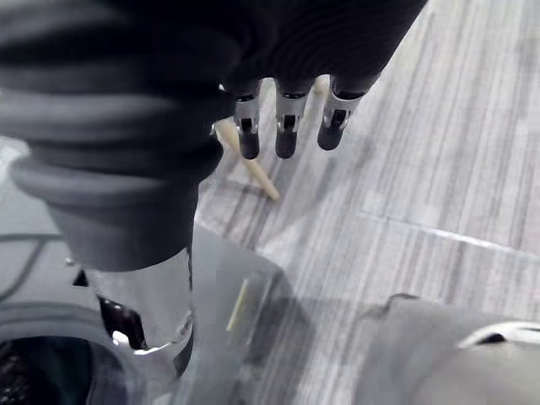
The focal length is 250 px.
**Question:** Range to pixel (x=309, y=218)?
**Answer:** 64.1 cm.

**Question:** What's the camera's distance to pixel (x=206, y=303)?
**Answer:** 37.5 cm.

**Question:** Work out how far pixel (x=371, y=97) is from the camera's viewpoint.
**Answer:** 71.2 cm.

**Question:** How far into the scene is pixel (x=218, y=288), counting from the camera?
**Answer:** 40.2 cm.

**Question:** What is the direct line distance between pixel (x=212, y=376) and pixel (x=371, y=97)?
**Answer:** 76.5 cm.

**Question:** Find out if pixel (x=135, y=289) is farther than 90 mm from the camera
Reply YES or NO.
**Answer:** NO.

